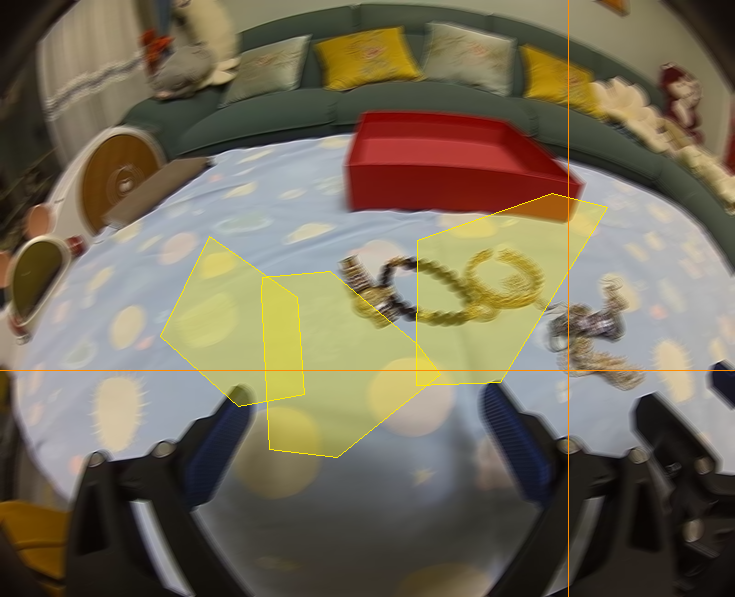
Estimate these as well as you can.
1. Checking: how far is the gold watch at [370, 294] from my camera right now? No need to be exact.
about 19 cm
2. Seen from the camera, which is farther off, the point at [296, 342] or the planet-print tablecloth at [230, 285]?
the planet-print tablecloth at [230, 285]
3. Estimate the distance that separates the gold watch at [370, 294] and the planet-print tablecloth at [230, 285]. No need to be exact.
about 12 cm
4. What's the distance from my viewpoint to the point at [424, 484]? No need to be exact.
about 12 cm
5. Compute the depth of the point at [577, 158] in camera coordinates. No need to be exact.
about 72 cm
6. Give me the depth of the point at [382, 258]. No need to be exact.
about 22 cm
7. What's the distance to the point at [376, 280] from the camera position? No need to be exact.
about 21 cm
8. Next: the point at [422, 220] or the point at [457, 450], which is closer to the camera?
the point at [457, 450]
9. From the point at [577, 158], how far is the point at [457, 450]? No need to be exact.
about 112 cm
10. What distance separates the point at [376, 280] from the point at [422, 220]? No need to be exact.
about 9 cm
